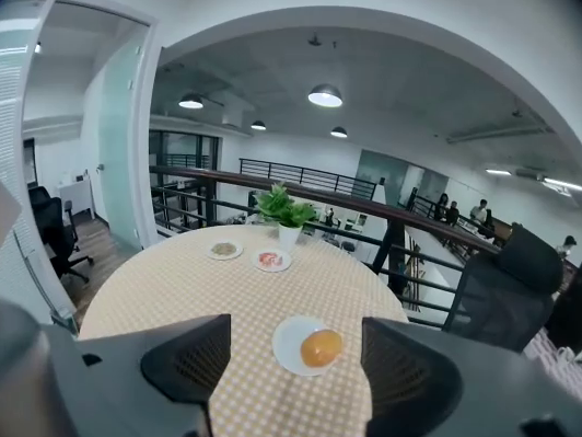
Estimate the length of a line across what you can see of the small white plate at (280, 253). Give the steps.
Actual size ≈ 15.1 cm
Edges: (252, 260), (291, 260)
Apparent size = 291 − 252 = 39 px
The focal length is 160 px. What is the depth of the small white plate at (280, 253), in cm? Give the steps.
Distance from the camera = focal length × actual size / apparent size = 160 × 15.1 / 39 = 61.9 cm
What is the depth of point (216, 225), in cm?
130.7
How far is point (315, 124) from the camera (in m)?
5.408
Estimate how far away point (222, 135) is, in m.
5.533
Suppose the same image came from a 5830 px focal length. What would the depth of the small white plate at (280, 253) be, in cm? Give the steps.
Distance from the camera = focal length × actual size / apparent size = 5830 × 15.1 / 39 = 2257.3 cm
